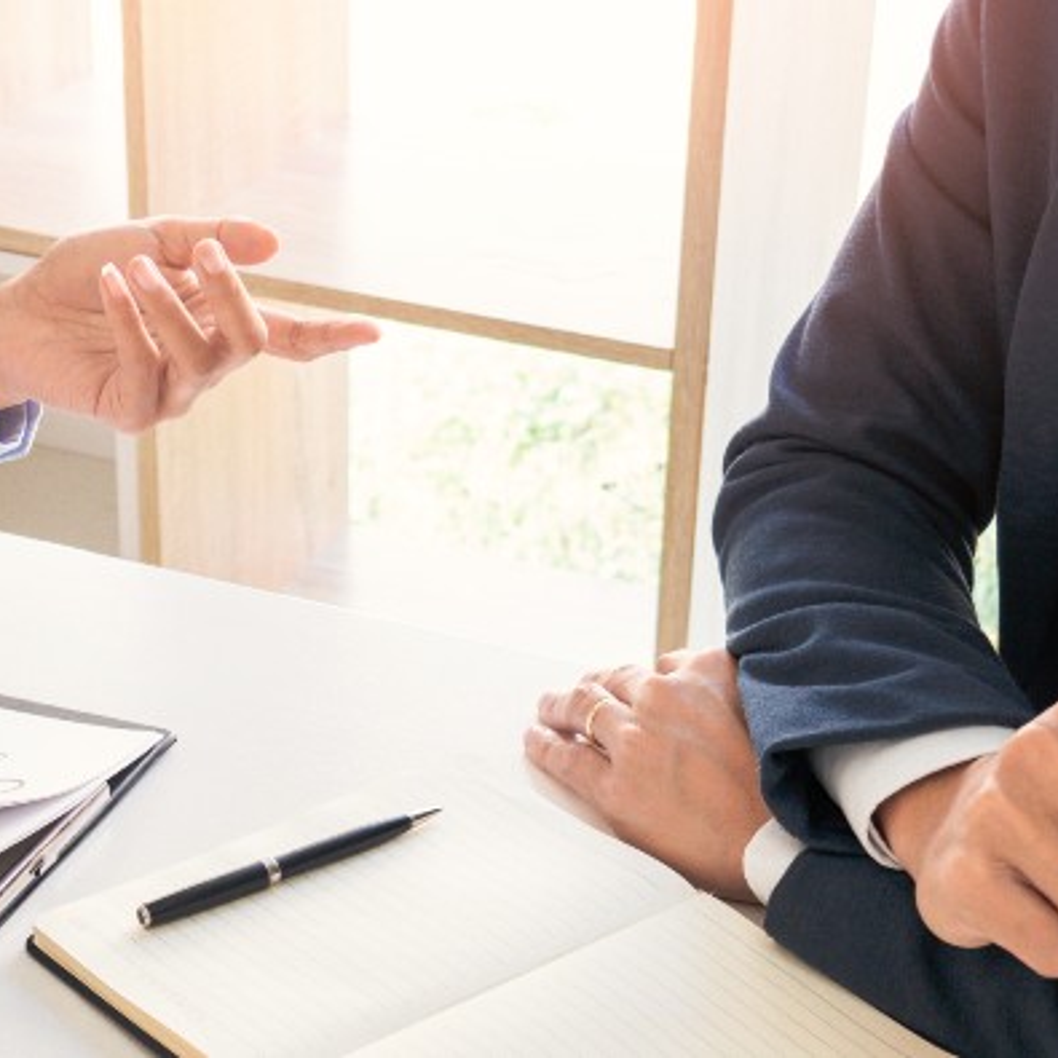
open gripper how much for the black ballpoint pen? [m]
0.01 m

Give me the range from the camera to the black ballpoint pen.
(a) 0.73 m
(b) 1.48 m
(b)

